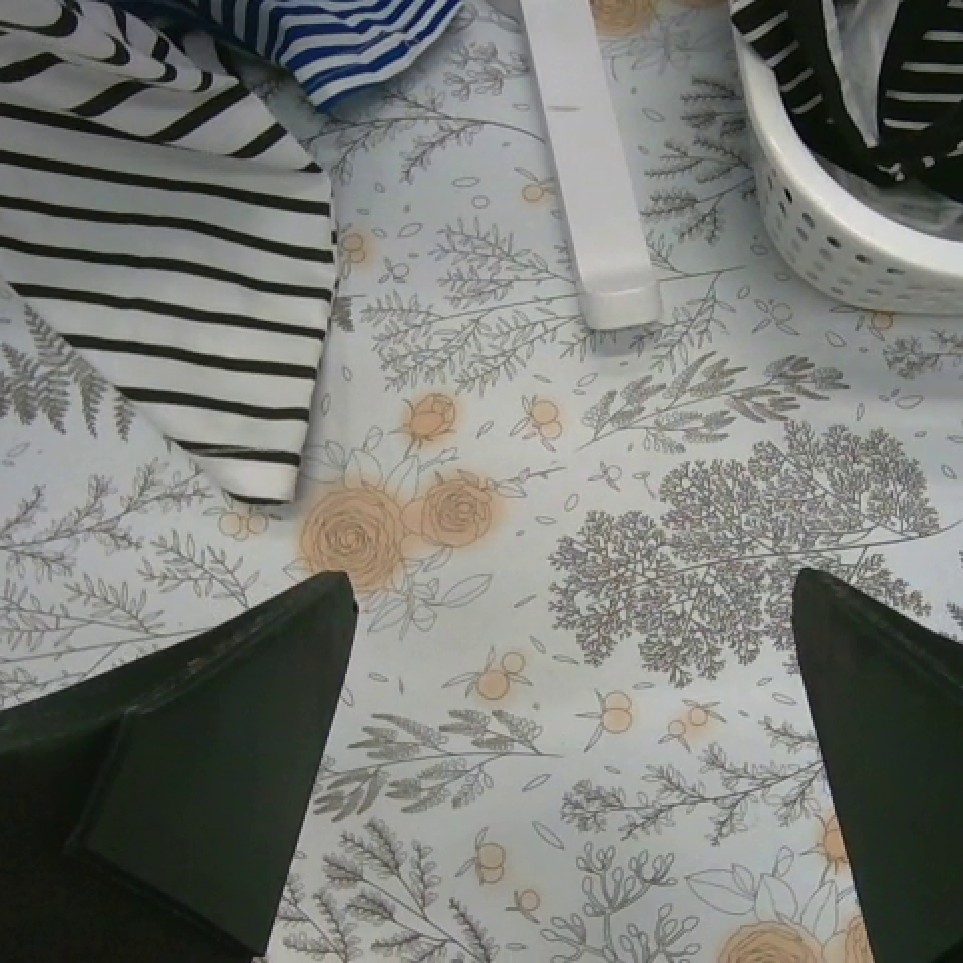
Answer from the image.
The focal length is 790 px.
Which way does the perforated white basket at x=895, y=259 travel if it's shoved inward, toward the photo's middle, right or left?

left

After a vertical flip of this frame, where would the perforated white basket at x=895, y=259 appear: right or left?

right

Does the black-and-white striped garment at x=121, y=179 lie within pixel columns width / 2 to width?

no

